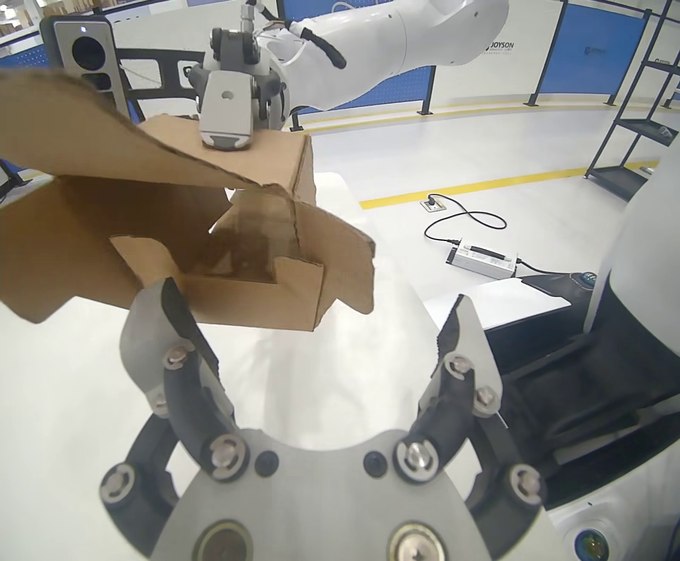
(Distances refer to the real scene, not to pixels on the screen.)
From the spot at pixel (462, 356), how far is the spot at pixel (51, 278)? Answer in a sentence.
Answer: The real-world distance between the spot at pixel (462, 356) and the spot at pixel (51, 278) is approximately 5.6 in.
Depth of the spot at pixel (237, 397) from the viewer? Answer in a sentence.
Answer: As far as I can tell, the spot at pixel (237, 397) is 9.3 in from the camera.
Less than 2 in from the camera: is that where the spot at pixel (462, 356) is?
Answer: Nope.
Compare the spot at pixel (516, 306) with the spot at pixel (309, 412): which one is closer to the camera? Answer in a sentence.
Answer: Weighing the spot at pixel (516, 306) against the spot at pixel (309, 412) for camera distance, the nearer is the spot at pixel (309, 412).
